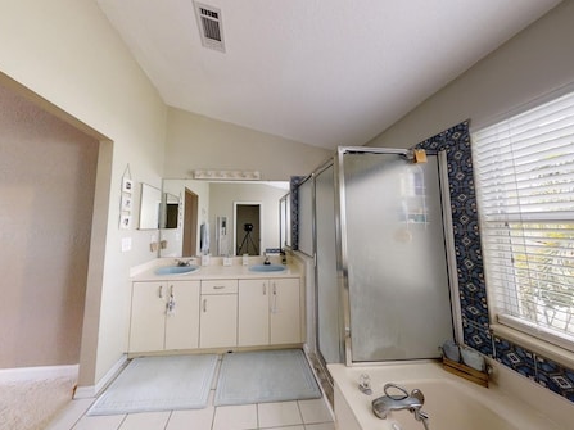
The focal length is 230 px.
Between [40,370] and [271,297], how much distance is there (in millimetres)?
2092

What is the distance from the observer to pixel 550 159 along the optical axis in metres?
1.32

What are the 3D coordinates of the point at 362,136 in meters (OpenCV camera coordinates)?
(0.82, -0.92, 2.76)

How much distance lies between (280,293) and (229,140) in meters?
1.98

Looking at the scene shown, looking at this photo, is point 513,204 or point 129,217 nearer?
point 513,204

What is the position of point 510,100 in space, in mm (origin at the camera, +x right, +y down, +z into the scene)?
(1209, -643, 1430)

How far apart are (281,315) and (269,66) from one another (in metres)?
2.32

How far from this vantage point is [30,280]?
1.75 m

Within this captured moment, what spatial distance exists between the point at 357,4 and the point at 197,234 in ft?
8.52

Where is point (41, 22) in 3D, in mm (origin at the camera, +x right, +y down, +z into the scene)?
(-1367, -1063, 1067)

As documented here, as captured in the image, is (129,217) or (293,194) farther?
(293,194)

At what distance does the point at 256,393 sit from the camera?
5.83ft

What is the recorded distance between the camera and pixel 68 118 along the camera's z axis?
130 cm

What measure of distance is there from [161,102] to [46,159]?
134 centimetres

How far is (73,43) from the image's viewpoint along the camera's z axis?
4.22ft

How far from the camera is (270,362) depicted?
2.18m

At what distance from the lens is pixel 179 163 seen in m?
2.76

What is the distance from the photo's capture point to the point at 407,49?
5.02ft

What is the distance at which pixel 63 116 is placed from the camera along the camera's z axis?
1261 mm

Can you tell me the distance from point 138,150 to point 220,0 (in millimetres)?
1488

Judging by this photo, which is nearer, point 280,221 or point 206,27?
point 206,27
